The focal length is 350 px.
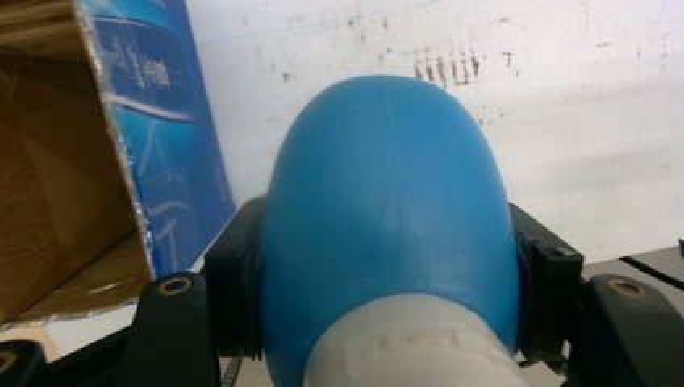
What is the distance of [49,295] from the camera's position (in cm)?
22.2

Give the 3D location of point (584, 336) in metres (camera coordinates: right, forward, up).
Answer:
(0.047, 0.067, -0.028)

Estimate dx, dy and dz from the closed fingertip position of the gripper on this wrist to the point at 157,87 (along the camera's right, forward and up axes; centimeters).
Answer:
(-12.4, 10.1, 7.3)

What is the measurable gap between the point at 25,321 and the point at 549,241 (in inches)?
10.21

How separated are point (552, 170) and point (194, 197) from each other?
350mm

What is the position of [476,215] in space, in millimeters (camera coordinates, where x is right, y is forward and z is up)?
(29, 76, -5)

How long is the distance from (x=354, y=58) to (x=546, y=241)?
283 mm

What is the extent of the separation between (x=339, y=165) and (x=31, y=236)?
0.245 meters

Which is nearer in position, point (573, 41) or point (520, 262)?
point (520, 262)

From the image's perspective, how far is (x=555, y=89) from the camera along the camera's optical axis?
1.141 ft

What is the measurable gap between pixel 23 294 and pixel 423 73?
34.4 cm

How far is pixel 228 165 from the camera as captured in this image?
338 millimetres

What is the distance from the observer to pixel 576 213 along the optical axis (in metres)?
0.385

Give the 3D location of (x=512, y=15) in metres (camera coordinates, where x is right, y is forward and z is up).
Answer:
(0.160, 0.327, 0.168)

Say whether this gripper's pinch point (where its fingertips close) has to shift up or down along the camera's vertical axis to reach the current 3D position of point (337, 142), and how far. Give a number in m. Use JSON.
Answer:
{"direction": "up", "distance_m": 0.019}

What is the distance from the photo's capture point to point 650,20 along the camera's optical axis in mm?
339

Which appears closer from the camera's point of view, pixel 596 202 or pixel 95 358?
pixel 95 358

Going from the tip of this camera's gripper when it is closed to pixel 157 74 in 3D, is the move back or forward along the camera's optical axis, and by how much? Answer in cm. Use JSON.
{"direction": "forward", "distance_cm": 10.4}

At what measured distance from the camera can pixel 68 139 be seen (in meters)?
0.263

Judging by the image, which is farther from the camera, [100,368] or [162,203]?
[162,203]

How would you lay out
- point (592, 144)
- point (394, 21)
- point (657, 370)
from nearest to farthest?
point (657, 370), point (394, 21), point (592, 144)

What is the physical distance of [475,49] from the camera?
1.088 feet

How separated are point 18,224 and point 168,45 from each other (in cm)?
14.8

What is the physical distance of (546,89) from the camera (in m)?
0.347

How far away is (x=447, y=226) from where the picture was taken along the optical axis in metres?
0.072

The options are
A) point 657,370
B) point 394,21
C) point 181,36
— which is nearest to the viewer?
point 657,370

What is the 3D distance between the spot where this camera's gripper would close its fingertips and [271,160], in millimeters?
244
